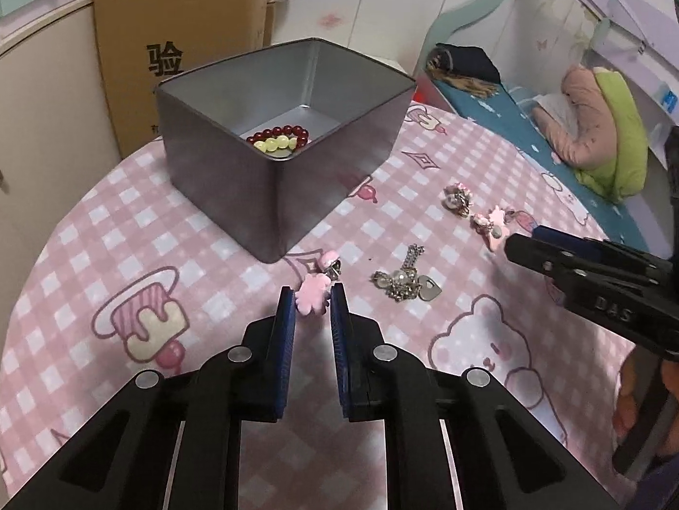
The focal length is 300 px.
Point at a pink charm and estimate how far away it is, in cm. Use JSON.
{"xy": [314, 292], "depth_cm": 13.4}
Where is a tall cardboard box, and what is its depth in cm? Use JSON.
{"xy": [165, 18], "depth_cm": 54.2}
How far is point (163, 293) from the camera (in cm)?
13.4
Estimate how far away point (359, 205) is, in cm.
19.1
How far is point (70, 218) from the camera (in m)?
0.15
